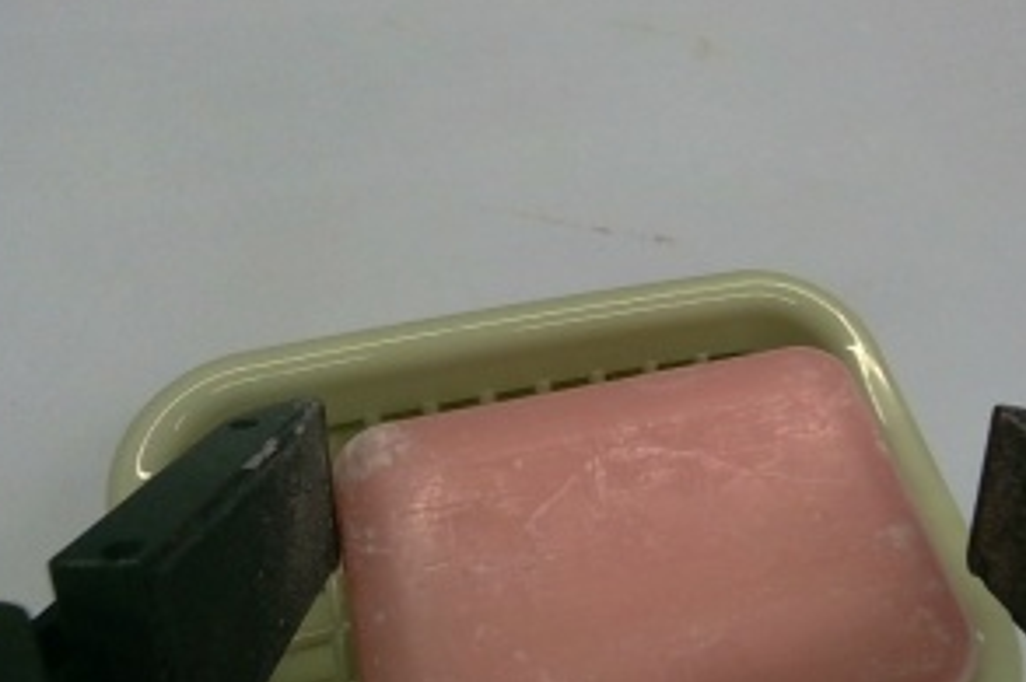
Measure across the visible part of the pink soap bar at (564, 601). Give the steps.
True span ≈ 7.4 cm
Endpoints: (355, 641), (922, 534)
Span in the image = √((922 - 355)² + (641 - 534)²) = 577 px
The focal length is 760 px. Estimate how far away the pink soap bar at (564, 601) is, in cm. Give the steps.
Depth = focal length · true span / span in the image = 760 · 7.4 / 577 = 9.7 cm
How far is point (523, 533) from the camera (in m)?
0.10
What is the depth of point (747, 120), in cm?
19.8
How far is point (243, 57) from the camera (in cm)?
19.2
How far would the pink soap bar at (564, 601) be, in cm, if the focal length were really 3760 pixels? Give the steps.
Depth = focal length · true span / span in the image = 3760 · 7.4 / 577 = 48.2 cm
